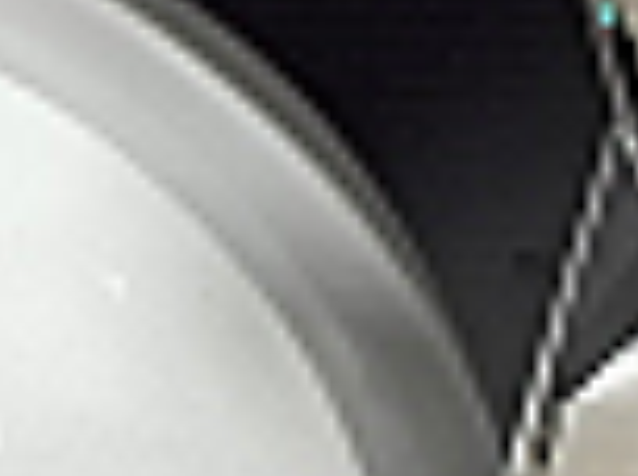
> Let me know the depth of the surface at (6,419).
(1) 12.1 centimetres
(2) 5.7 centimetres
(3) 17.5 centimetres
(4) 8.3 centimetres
3
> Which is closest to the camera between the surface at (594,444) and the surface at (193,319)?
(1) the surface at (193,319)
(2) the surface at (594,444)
1
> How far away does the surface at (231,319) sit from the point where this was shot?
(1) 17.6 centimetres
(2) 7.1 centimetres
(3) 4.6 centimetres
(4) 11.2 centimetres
1
